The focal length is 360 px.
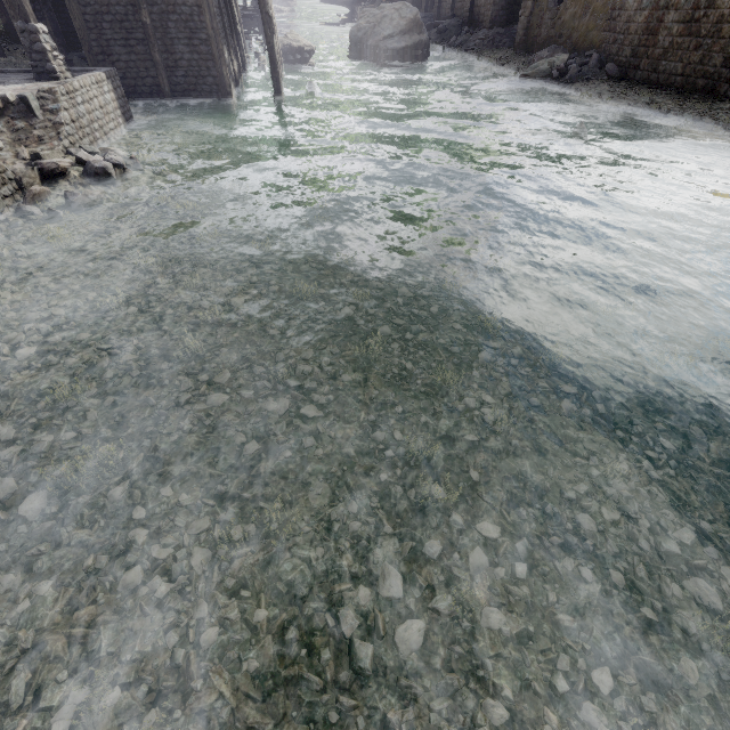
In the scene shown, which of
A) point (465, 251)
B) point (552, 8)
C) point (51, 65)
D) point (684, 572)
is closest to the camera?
point (684, 572)

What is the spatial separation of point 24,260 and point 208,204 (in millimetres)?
3923

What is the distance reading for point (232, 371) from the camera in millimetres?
5020

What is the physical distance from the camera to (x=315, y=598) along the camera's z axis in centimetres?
316

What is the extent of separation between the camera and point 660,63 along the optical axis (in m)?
16.7

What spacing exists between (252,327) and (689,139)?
16.8 metres

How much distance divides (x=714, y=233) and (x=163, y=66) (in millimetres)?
20521

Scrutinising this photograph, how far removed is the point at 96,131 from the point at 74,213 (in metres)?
5.20

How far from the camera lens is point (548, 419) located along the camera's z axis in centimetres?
468

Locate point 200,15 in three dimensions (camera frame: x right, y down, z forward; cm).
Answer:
(-663, -1407, 1469)

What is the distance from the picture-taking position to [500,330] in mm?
5969

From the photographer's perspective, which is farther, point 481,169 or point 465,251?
point 481,169

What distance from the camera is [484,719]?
264 centimetres

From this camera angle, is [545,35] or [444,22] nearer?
[545,35]

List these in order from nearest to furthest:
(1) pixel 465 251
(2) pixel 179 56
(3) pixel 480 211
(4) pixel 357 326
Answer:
(4) pixel 357 326 < (1) pixel 465 251 < (3) pixel 480 211 < (2) pixel 179 56

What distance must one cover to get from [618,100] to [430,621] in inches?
884

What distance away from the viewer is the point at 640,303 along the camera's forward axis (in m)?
6.57

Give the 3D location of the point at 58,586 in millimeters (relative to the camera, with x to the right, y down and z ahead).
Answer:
(-2593, 1878, 3090)

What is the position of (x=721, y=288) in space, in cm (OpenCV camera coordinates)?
(683, -148, 700)

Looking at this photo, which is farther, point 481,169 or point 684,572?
point 481,169

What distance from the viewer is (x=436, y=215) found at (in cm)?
930

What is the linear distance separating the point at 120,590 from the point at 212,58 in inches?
789

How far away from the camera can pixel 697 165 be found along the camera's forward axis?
1140cm
